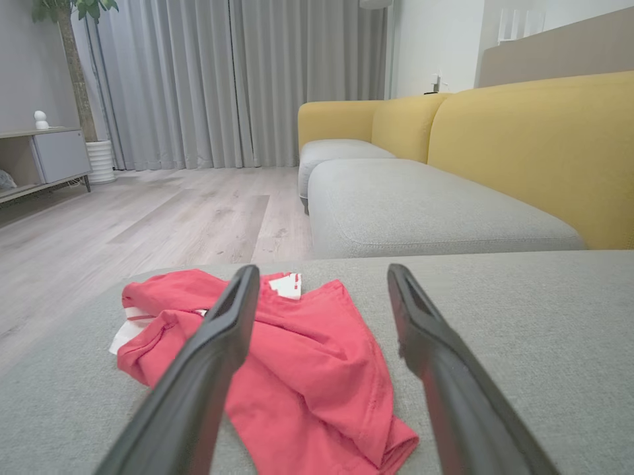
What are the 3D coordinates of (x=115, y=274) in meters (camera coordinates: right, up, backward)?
(-0.793, -0.145, -1.261)

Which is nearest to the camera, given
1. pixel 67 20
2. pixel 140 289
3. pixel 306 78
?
pixel 140 289

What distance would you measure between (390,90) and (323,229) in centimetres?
289.2

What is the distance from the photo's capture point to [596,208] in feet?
2.291

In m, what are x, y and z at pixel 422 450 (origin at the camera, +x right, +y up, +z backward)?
(0.066, -0.134, -0.193)

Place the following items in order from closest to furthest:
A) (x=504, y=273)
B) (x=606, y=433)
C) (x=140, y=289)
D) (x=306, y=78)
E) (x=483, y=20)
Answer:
1. (x=606, y=433)
2. (x=140, y=289)
3. (x=504, y=273)
4. (x=483, y=20)
5. (x=306, y=78)

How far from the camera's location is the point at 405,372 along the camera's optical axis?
25.0 centimetres

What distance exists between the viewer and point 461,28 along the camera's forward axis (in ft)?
6.082

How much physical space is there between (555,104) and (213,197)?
6.751ft

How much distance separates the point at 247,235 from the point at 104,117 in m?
2.846

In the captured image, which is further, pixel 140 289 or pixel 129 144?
pixel 129 144

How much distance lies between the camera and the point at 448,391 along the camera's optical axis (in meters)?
0.065

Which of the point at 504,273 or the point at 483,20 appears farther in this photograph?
the point at 483,20

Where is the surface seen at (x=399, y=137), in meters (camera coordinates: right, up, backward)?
(0.511, 0.616, -2.002)

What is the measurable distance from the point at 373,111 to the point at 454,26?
0.895 m

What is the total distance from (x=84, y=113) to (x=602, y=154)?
344.3 centimetres

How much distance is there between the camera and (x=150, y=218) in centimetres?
192.1

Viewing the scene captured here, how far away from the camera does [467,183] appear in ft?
3.471

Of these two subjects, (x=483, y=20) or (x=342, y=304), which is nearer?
(x=342, y=304)

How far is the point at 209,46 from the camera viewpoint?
128.12 inches

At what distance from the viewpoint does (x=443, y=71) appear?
2.094 metres

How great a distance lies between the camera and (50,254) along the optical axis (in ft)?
4.731

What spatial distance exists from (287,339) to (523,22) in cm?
205.6
